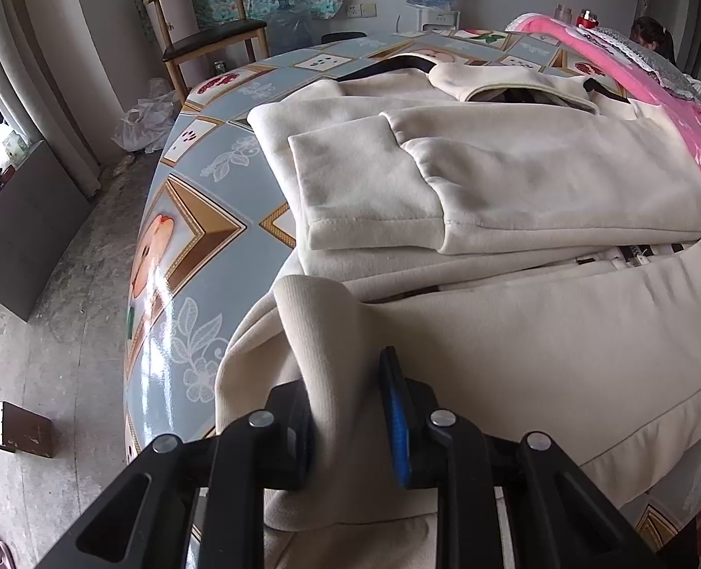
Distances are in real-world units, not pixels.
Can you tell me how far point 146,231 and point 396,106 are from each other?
22.6 cm

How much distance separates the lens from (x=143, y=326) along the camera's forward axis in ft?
0.533

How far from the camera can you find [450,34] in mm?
414

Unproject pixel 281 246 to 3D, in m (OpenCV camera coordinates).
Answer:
(-0.039, -0.021, 0.174)

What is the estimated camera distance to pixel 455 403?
0.113 metres

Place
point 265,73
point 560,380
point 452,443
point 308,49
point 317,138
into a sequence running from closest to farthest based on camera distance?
1. point 452,443
2. point 560,380
3. point 317,138
4. point 265,73
5. point 308,49

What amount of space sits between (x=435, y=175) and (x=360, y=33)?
65.00 inches

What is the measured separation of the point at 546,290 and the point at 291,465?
0.132 m

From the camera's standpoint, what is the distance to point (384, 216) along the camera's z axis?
14.1cm

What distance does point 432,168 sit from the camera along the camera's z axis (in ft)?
0.538

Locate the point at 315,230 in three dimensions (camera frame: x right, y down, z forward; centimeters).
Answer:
(-1.5, -2.3, 13.3)

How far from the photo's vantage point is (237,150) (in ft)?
0.757

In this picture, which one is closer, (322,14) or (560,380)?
(560,380)

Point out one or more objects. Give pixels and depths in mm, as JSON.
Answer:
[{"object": "table", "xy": [202, 195], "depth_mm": 206}, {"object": "hoodie", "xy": [526, 185], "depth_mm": 175}]

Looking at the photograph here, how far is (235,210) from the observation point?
192 mm

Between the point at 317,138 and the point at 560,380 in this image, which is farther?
the point at 317,138

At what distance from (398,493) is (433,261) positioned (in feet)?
0.327

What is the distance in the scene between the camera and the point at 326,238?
13.4 centimetres
